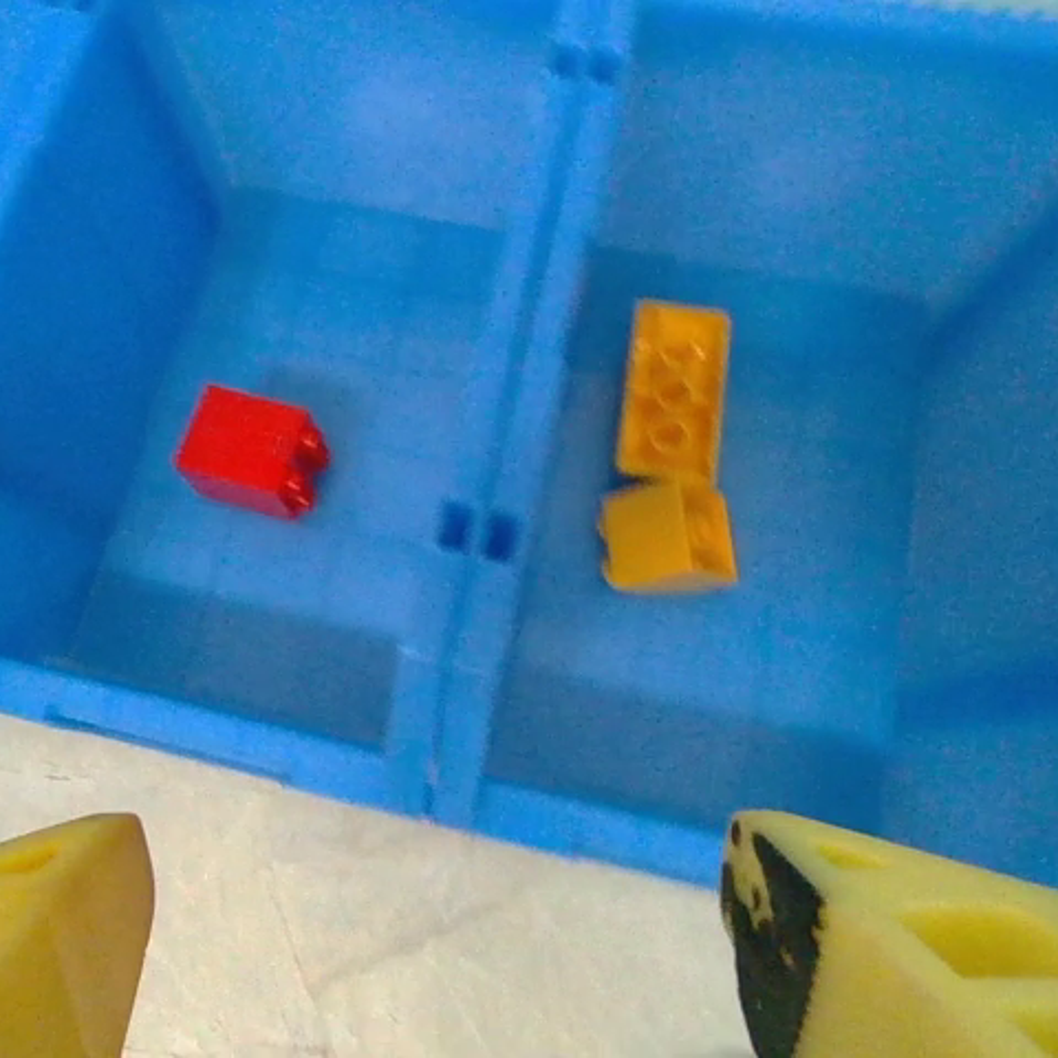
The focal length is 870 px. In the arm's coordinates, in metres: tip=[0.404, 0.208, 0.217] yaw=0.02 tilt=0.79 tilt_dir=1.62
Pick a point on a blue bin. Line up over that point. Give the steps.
Blue bin: at (395, 221)
Going straight down, the gripper lands at: (458, 841)
Gap right in the image ≈ -0.019 m
Gap up in the image ≈ 0.234 m
Image right, in the arm's axes = (cos(yaw), sin(yaw)) = (cos(0.02), sin(0.02)) = (1.000, 0.020)
Image up, in the arm's axes = (-sin(yaw), cos(yaw)) = (-0.020, 1.000)
Move = gap right * image right + gap up * image up = -0.019 * (1.000, 0.020) + 0.234 * (-0.020, 1.000) = (-0.024, 0.234) m
Target = tip + move = (0.404, 0.208) + (-0.024, 0.234) = (0.380, 0.442) m
Length of the move = sqrt((-0.024)^2 + 0.234^2) = 0.235 m
Lined up to begin with (within 0.02 m)? 0.235 >= 0.02, so no
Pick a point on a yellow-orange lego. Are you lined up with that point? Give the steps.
Yellow-orange lego: at (675, 395)
Going straight down, the gripper lands at: (458, 841)
Gap right in the image ≈ 0.079 m
Gap up in the image ≈ 0.143 m
Image right, in the arm's axes = (cos(yaw), sin(yaw)) = (cos(0.02), sin(0.02)) = (1.000, 0.020)
Image up, in the arm's axes = (-sin(yaw), cos(yaw)) = (-0.020, 1.000)
Move = gap right * image right + gap up * image up = 0.079 * (1.000, 0.020) + 0.143 * (-0.020, 1.000) = (0.076, 0.145) m
Target = tip + move = (0.404, 0.208) + (0.076, 0.145) = (0.480, 0.353) m
Length of the move = sqrt(0.076^2 + 0.145^2) = 0.164 m
Lined up (within 0.02 m)? 0.164 >= 0.02, so no
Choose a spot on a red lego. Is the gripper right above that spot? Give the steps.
Red lego: at (252, 452)
Going straight down, the gripper lands at: (458, 841)
Gap right in the image ≈ -0.066 m
Gap up in the image ≈ 0.123 m
Image right, in the arm's axes = (cos(yaw), sin(yaw)) = (cos(0.02), sin(0.02)) = (1.000, 0.020)
Image up, in the arm's axes = (-sin(yaw), cos(yaw)) = (-0.020, 1.000)
Move = gap right * image right + gap up * image up = -0.066 * (1.000, 0.020) + 0.123 * (-0.020, 1.000) = (-0.068, 0.122) m
Target = tip + move = (0.404, 0.208) + (-0.068, 0.122) = (0.336, 0.330) m
Length of the move = sqrt((-0.068)^2 + 0.122^2) = 0.140 m
Lined up (within 0.02 m)? 0.140 >= 0.02, so no
